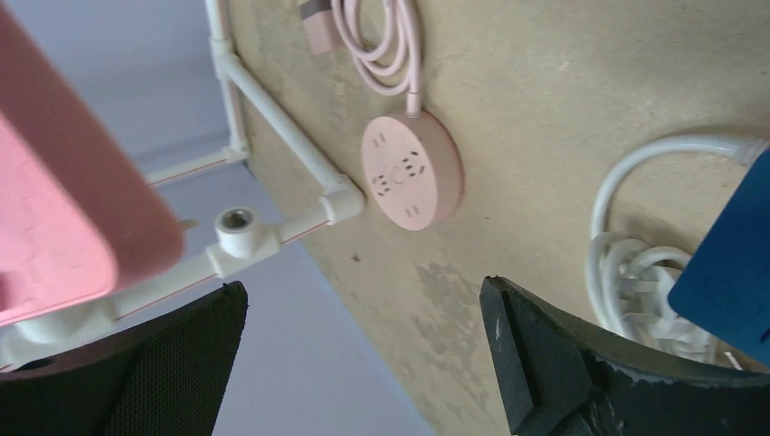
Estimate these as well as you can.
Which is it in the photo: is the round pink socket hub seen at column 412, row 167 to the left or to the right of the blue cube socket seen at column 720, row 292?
Left.

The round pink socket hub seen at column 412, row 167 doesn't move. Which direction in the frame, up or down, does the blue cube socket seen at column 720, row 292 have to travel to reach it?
Up.

